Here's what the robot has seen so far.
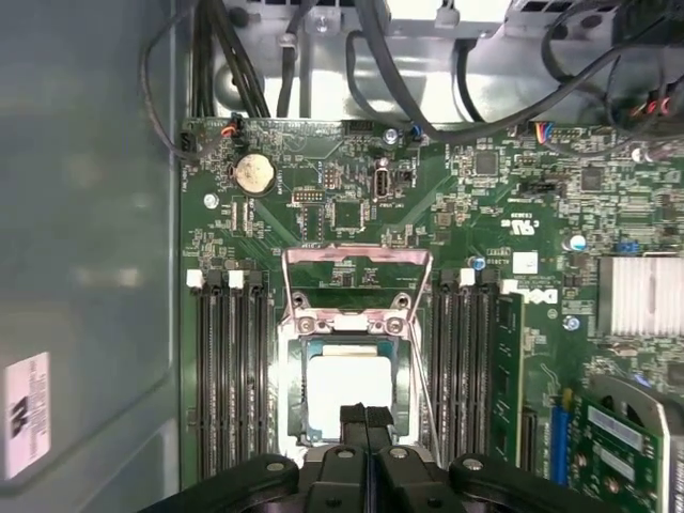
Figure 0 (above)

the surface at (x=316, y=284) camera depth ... 22.9 cm
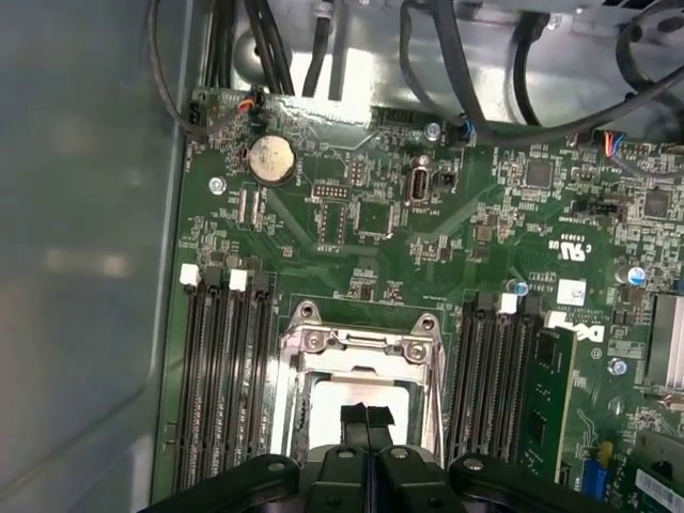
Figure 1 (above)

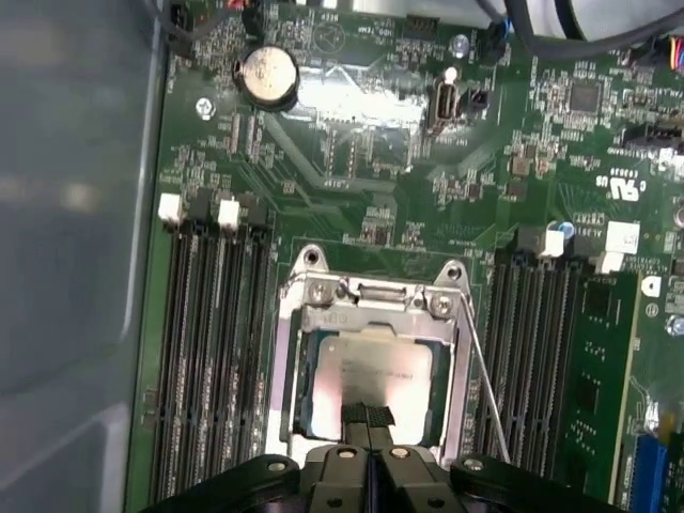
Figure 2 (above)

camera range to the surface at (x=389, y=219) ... 16.7 cm
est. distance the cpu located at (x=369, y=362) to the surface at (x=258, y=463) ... 6.4 cm
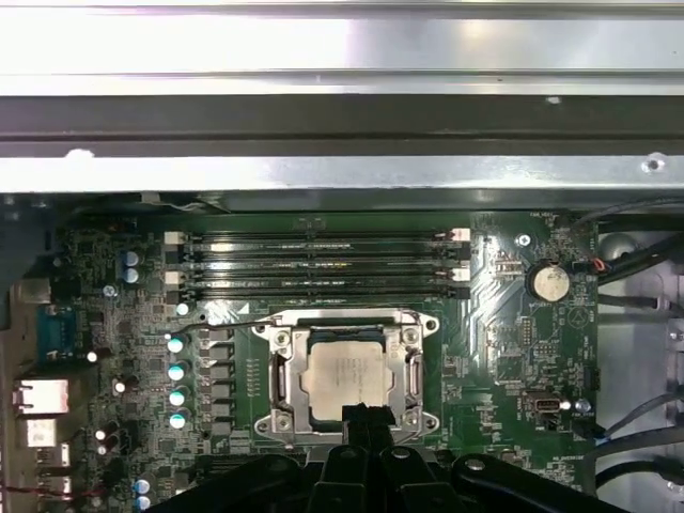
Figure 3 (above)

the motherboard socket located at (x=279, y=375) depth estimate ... 23.4 cm
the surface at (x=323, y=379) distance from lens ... 23.2 cm
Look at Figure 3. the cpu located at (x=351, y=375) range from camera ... 23.1 cm
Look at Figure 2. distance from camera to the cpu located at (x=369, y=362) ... 16.0 cm
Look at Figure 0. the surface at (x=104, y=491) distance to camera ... 16.0 cm
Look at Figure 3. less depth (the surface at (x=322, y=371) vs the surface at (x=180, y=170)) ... the surface at (x=180, y=170)
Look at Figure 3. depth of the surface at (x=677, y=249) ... 24.5 cm
